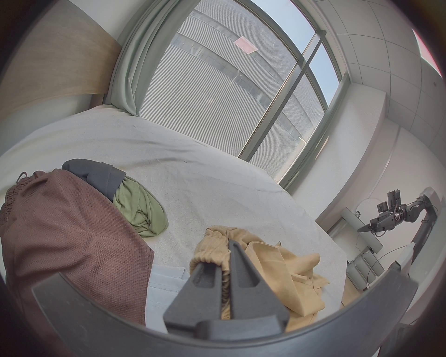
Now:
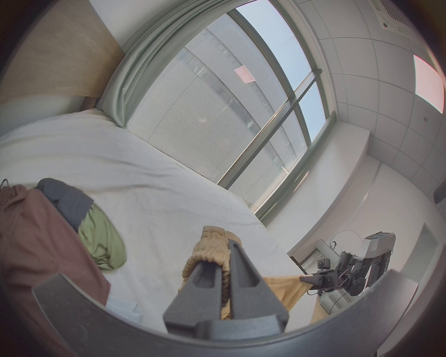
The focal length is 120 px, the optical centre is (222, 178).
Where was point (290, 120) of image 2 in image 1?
[301, 86]
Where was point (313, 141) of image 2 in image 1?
[329, 105]
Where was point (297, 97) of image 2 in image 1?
[306, 60]
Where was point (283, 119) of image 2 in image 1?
[293, 87]
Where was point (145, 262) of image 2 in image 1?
[187, 225]
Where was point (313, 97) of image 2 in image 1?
[322, 59]
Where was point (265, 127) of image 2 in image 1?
[276, 98]
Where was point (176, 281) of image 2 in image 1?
hidden
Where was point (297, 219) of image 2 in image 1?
[321, 187]
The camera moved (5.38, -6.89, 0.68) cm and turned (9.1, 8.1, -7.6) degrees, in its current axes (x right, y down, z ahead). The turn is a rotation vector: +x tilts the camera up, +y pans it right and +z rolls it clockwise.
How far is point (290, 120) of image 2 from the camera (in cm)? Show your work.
Match in image 1: (301, 86)
Lens distortion: too large to triangulate
Estimated depth ≈ 156.3 cm
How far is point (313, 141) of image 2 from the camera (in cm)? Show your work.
Match in image 1: (329, 105)
Lens distortion: too large to triangulate
Estimated depth ≈ 197.2 cm
